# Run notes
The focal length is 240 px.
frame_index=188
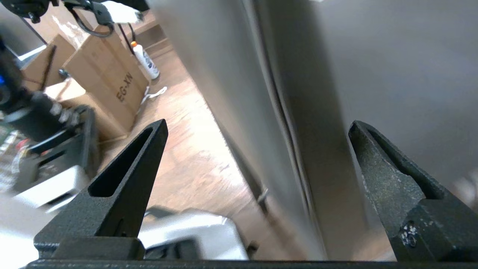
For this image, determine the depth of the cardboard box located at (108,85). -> 115.2 centimetres
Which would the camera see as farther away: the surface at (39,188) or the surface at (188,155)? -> The surface at (188,155)
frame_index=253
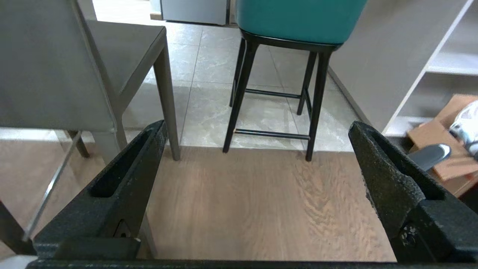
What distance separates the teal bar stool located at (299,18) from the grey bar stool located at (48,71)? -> 62.8 centimetres
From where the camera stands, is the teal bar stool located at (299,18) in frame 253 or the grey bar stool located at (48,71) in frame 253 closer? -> The grey bar stool
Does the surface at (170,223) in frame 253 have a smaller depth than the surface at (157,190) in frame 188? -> Yep
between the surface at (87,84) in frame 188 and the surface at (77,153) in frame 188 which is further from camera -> The surface at (87,84) in frame 188
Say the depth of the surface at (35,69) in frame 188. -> 104.7 centimetres
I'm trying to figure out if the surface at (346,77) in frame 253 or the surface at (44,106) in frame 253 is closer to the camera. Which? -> The surface at (44,106) in frame 253
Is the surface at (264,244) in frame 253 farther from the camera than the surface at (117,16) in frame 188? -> Yep
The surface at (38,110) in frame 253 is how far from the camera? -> 35.6 centimetres
